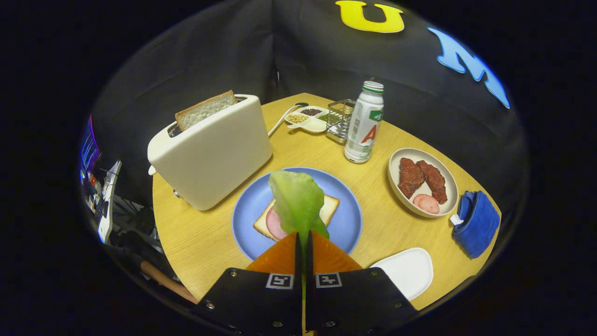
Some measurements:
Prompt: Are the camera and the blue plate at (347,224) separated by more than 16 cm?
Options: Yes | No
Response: Yes

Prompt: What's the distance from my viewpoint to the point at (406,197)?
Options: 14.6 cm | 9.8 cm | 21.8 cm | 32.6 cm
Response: 21.8 cm

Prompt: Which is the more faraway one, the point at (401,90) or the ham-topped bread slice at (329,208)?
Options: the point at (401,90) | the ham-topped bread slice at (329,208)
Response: the point at (401,90)

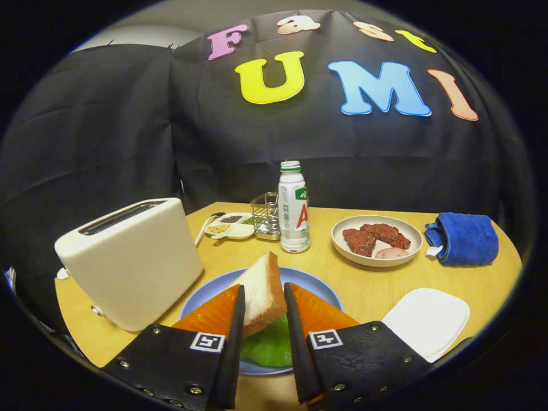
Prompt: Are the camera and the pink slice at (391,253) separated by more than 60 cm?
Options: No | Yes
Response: No

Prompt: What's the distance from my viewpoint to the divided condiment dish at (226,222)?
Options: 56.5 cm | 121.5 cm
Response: 56.5 cm

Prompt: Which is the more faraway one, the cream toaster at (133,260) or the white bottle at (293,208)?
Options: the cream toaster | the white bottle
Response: the white bottle

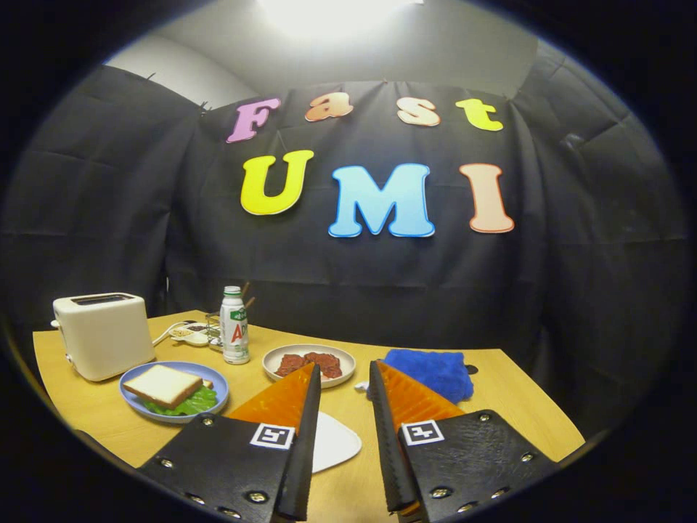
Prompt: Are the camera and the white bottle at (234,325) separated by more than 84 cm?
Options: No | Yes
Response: No

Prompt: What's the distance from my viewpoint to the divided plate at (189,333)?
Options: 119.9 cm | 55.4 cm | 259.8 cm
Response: 55.4 cm

